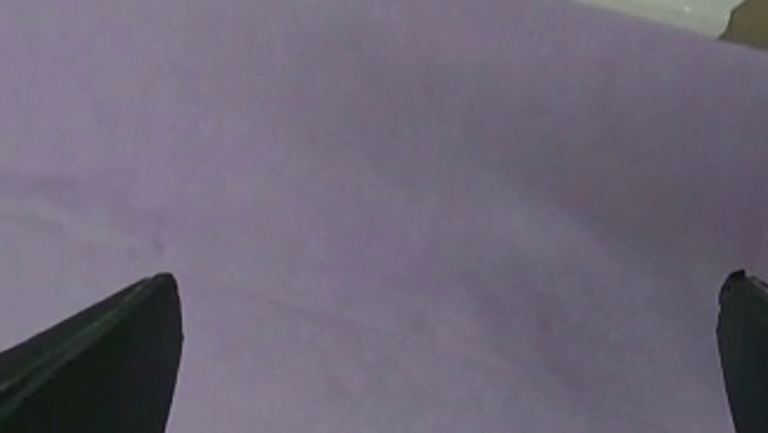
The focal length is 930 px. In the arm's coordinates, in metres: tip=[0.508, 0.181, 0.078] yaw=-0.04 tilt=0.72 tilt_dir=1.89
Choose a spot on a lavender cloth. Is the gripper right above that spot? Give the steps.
Lavender cloth: pixel (450, 207)
Going straight down, the gripper lands at: (527, 215)
Gap right in the image ≈ -0.018 m
Gap up in the image ≈ 0.001 m
Image right, in the arm's axes = (cos(yaw), sin(yaw)) = (cos(-0.04), sin(-0.04)) = (0.999, -0.040)
Image up, in the arm's axes = (-sin(yaw), cos(yaw)) = (0.040, 0.999)
Move = gap right × image right + gap up × image up = -0.018 × (0.999, -0.040) + 0.001 × (0.040, 0.999) = (-0.018, 0.002) m
New position = tip + move = (0.508, 0.181) + (-0.018, 0.002) = (0.490, 0.183) m
Length of the move = √((-0.018)² + 0.002²) = 0.018 m
Lined up (within 0.02 m)? 0.018 < 0.02, so yes
